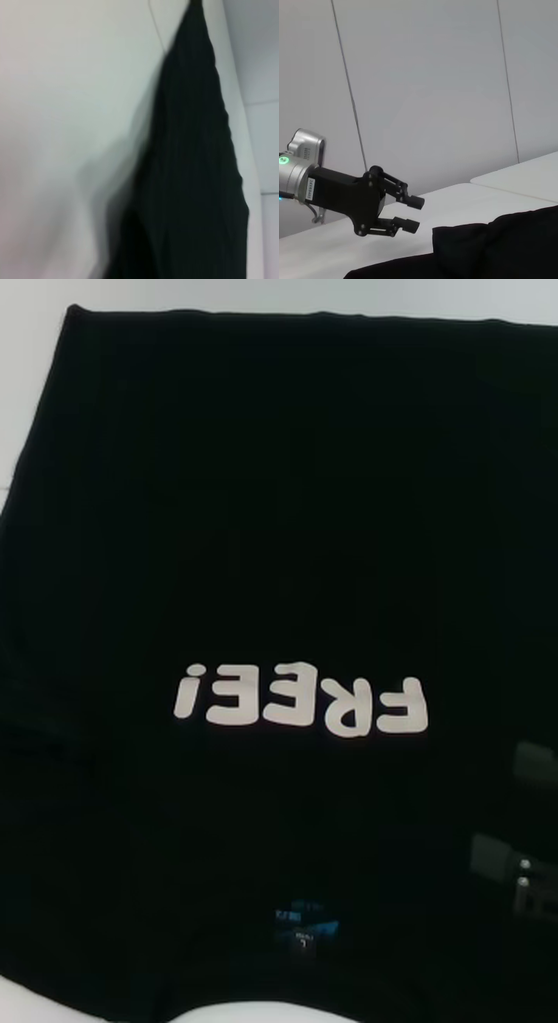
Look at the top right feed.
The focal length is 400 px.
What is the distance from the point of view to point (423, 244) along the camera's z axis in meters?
0.609

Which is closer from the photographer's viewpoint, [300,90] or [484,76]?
[300,90]

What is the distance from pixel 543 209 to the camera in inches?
25.48

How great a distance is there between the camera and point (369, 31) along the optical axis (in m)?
0.879

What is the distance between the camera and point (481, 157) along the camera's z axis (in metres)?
1.006

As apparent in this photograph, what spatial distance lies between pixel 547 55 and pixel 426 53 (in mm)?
345

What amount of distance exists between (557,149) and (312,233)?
0.677 meters

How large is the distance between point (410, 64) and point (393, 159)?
21.8 cm

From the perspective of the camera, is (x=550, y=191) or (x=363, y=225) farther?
(x=550, y=191)

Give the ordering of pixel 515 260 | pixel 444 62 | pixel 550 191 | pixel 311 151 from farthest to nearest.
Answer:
pixel 444 62
pixel 550 191
pixel 311 151
pixel 515 260

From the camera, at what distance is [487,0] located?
3.213 ft

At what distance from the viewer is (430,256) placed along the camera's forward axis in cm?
51.7

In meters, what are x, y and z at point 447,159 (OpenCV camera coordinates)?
(0.070, 0.049, 0.970)

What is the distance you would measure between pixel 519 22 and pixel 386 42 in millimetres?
360

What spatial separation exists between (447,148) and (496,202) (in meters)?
0.257

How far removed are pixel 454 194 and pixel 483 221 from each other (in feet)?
0.644

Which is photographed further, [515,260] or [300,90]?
[300,90]

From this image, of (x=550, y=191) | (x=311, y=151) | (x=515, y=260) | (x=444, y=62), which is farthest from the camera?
(x=444, y=62)

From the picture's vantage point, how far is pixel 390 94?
90.5 cm

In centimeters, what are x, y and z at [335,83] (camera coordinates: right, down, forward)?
(-17.2, -11.5, 85.8)

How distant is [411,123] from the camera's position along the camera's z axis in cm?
92.8

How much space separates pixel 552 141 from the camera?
1.086 m

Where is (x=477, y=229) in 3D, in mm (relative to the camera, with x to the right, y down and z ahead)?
(83, 125, 563)
